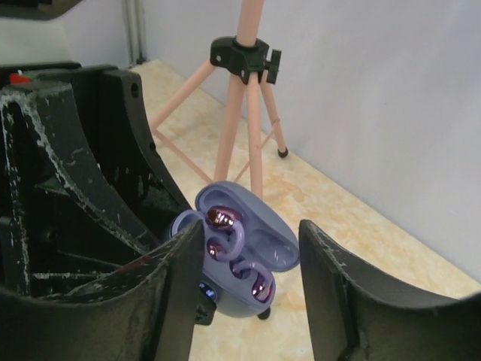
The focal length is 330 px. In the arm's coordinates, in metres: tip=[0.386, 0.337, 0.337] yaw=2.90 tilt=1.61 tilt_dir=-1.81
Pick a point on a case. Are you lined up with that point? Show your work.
Case: pixel (276, 252)
Going straight down, the gripper lands at: (247, 239)
Gap right in the image ≈ 0.016 m
Gap up in the image ≈ 0.001 m
Image right, in the arm's axes = (cos(yaw), sin(yaw)) = (cos(2.90), sin(2.90)) = (-0.971, 0.239)
Image up, in the arm's axes = (-sin(yaw), cos(yaw)) = (-0.239, -0.971)
Move = gap right * image right + gap up * image up = 0.016 * (-0.971, 0.239) + 0.001 * (-0.239, -0.971) = (-0.016, 0.003) m
Target = tip + move = (0.386, 0.337) + (-0.016, 0.003) = (0.370, 0.340) m
Length of the move = sqrt((-0.016)^2 + 0.003^2) = 0.016 m
Lined up (within 0.02 m)? 0.016 < 0.02, so yes
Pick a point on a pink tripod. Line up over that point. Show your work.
Pink tripod: pixel (255, 113)
Going straight down, the gripper lands at: (247, 239)
Gap right in the image ≈ 0.015 m
Gap up in the image ≈ 0.190 m
Image right, in the arm's axes = (cos(yaw), sin(yaw)) = (cos(2.90), sin(2.90)) = (-0.971, 0.239)
Image up, in the arm's axes = (-sin(yaw), cos(yaw)) = (-0.239, -0.971)
Move = gap right * image right + gap up * image up = 0.015 * (-0.971, 0.239) + 0.190 * (-0.239, -0.971) = (-0.060, -0.181) m
Target = tip + move = (0.386, 0.337) + (-0.060, -0.181) = (0.326, 0.156) m
Length of the move = sqrt((-0.060)^2 + (-0.181)^2) = 0.191 m
Lined up already (within 0.02 m)? 0.191 >= 0.02, so no
